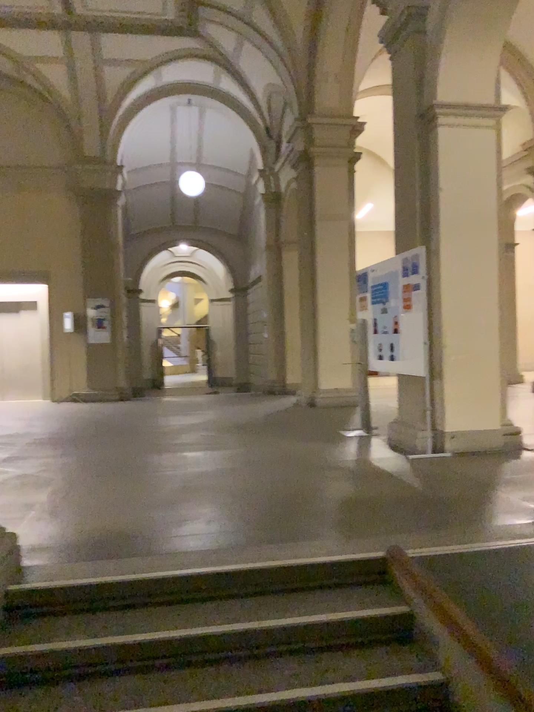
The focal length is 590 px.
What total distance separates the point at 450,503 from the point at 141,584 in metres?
2.06

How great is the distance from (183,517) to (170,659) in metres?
1.22

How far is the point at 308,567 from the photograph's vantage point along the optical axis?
291 centimetres

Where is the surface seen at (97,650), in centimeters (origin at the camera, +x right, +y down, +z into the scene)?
(-70, 125, 244)

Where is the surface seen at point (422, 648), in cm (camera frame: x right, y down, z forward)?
(67, 128, 252)

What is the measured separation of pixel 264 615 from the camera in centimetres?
264

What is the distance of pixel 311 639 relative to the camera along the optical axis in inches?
102

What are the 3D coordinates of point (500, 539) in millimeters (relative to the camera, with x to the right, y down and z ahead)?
(1239, 1009, 3117)

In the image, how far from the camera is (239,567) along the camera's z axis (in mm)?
2844

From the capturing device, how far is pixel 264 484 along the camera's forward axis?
445 centimetres

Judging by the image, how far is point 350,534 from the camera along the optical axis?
3289 millimetres

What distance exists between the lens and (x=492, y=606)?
2.47m

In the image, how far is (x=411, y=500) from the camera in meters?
3.91

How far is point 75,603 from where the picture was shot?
268 centimetres
